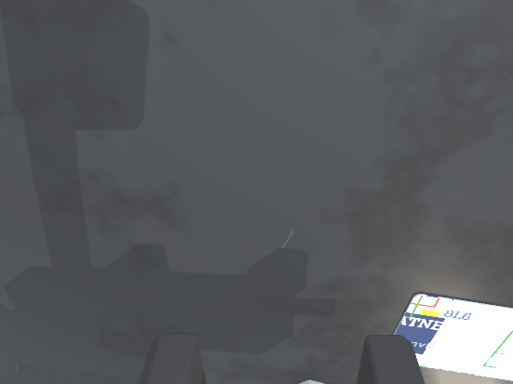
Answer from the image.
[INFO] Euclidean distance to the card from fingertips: 12.5 cm.
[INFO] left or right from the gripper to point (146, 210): Left.
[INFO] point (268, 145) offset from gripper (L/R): Left: 0.4 cm.
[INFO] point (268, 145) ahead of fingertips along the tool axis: 5.4 cm.
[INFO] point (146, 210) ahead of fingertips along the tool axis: 5.9 cm.
